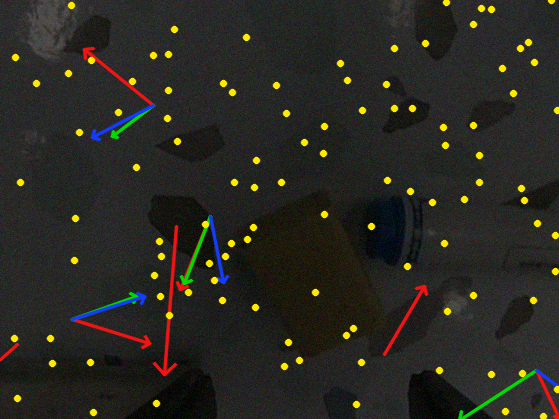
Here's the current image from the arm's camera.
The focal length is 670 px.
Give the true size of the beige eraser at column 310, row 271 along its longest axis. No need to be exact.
0.03 m
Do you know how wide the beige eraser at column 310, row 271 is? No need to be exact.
0.02 m
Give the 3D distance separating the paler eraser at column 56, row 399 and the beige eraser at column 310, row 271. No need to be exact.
0.07 m
